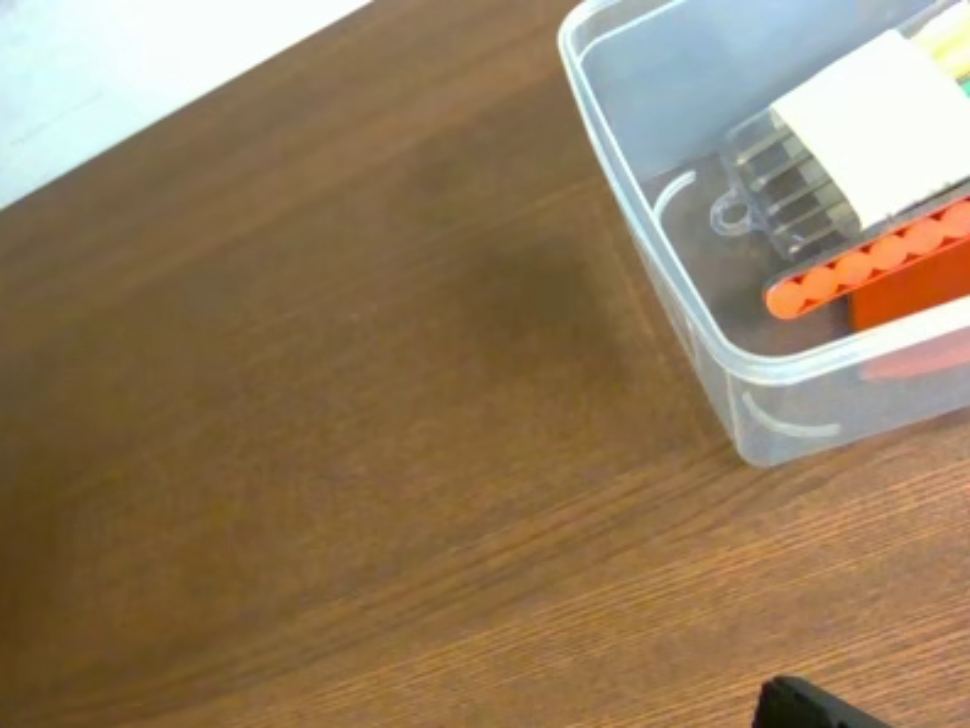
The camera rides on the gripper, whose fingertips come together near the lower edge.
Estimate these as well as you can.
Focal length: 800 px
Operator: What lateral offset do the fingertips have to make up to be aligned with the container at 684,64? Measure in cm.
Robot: 12.9 cm right.
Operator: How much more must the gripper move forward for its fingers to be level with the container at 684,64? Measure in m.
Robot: 0.301 m.
